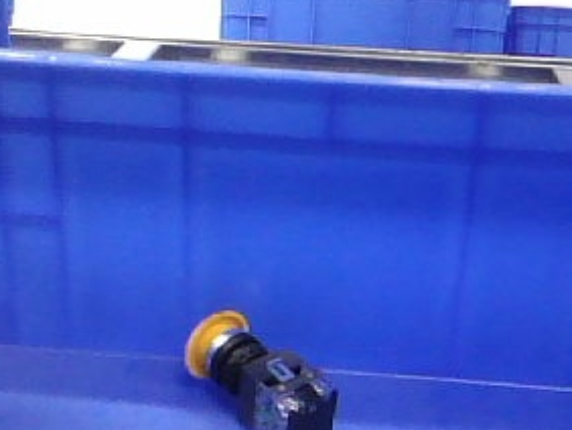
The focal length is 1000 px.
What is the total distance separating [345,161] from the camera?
0.478 meters

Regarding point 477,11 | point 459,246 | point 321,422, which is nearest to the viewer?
point 321,422

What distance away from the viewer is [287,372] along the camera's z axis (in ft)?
1.525

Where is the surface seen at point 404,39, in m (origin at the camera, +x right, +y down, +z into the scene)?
(0.176, -0.259, 1.504)

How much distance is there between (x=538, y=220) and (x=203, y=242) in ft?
0.539

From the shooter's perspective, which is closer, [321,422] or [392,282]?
[321,422]

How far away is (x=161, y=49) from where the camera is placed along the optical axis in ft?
3.763

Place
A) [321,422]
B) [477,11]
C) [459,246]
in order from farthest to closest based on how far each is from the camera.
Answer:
[477,11] → [459,246] → [321,422]

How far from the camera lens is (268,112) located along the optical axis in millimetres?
473

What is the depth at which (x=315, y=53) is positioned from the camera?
3.786 ft

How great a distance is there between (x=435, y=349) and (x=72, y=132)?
0.697 ft

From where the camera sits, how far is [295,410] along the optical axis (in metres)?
0.447

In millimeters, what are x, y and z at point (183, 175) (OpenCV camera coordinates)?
(-50, -19, 488)

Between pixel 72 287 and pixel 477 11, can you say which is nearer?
pixel 72 287

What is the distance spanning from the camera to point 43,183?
0.497 metres

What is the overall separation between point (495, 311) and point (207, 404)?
15.3 centimetres

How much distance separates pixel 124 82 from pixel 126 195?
2.23 inches

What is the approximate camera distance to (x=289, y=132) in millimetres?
476

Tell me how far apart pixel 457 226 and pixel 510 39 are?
1379mm

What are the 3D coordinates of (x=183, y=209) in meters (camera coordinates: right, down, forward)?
(-0.051, -0.002, 0.495)

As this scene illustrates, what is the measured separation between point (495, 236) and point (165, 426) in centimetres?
18.5

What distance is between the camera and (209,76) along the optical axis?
0.470 meters
